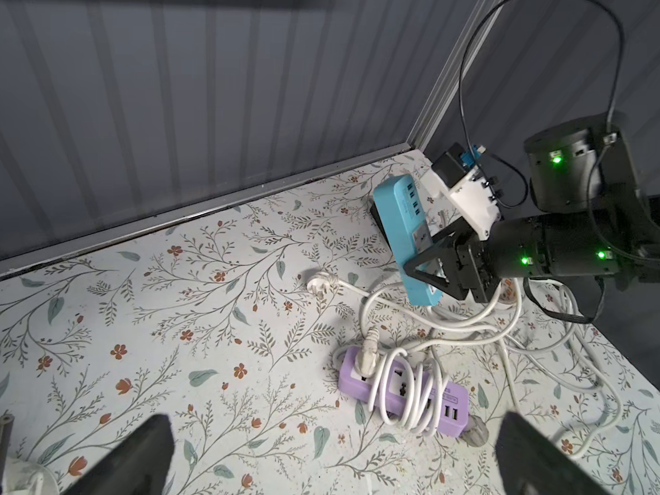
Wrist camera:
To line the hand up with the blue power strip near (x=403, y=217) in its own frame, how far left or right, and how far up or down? 3.3in right, then 2.6in down
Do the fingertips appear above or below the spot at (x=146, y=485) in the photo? above
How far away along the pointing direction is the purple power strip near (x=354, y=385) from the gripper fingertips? 9.0in
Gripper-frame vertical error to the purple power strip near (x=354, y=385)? 9.6in down
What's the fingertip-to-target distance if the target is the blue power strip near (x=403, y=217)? 12.7in
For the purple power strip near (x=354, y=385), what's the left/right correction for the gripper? 1.1in right
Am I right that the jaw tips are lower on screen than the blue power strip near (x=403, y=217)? yes
